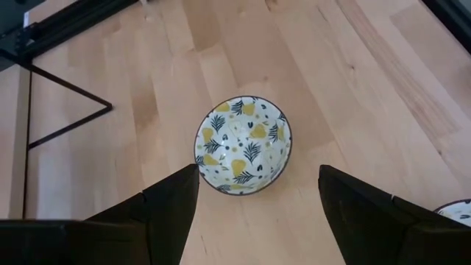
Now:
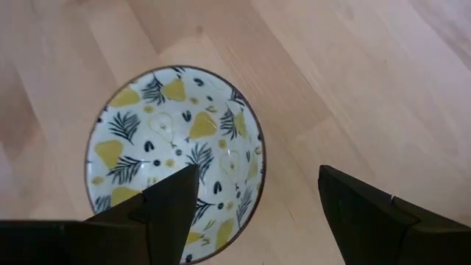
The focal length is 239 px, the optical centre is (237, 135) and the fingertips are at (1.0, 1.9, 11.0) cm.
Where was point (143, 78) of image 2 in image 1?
[235, 99]
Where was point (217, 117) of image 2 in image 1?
[268, 128]
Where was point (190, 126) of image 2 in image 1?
[251, 131]
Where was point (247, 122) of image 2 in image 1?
[285, 131]
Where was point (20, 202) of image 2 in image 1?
[137, 157]
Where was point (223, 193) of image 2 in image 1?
[262, 171]
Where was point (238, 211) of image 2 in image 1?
[270, 177]
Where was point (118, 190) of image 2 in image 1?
[206, 155]
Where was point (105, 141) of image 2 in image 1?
[207, 128]
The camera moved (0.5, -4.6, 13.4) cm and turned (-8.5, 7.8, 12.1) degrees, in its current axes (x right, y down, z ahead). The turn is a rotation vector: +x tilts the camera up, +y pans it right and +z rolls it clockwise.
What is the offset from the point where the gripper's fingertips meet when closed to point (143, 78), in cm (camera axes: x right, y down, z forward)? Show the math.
Same point in image 1: (235, 99)
Lens distortion: small
With the camera's turn undone = (235, 99) rotated by (8.5, -7.8, -12.1) degrees = (190, 66)
Shift in x = 190 - 143 = 47 px
Pixels from centre = 190 - 237 = -47 px
Depth = (focal length × move right - pixels from centre × move ahead) / shift = (239 × 0.5 - (-47) × 13.4) / 47 = (119.5 - (-629.8)) / 47 = 749.3 / 47 = 15.9 cm
Right of the camera = (x - centre x) × depth / focal length = (143 - 237) × 15.9 / 239 = -6.3 cm
Down from the camera = (y - centre y) × depth / focal length = (78 - 135) × 15.9 / 239 = -3.8 cm
Offset = (right, down, depth) - fingertips = (-6.3, -3.8, 15.9) - (1.0, 1.9, 11.0) = (-7.3, -5.7, 4.9) cm
Would closing now pinch that exact spot? no
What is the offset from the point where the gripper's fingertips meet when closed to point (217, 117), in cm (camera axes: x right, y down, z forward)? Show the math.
Same point in image 1: (268, 128)
Lens distortion: small
With the camera's turn undone = (268, 128) rotated by (8.5, -7.8, -12.1) degrees = (230, 89)
Shift in y = 89 - 117 = -28 px
Pixels from centre = 89 - 135 = -46 px
Depth = (focal length × move down - pixels from centre × move ahead) / shift = (239 × (-4.6) - (-46) × 13.4) / (-28) = (-1099.4 - (-616.4)) / (-28) = -483 / (-28) = 17.2 cm
Right of the camera = (x - centre x) × depth / focal length = (217 - 237) × 17.2 / 239 = -1.4 cm
Down from the camera = (y - centre y) × depth / focal length = (117 - 135) × 17.2 / 239 = -1.3 cm
Offset = (right, down, depth) - fingertips = (-1.4, -1.3, 17.2) - (1.0, 1.9, 11.0) = (-2.4, -3.2, 6.2) cm
Would closing now pinch that exact spot? no
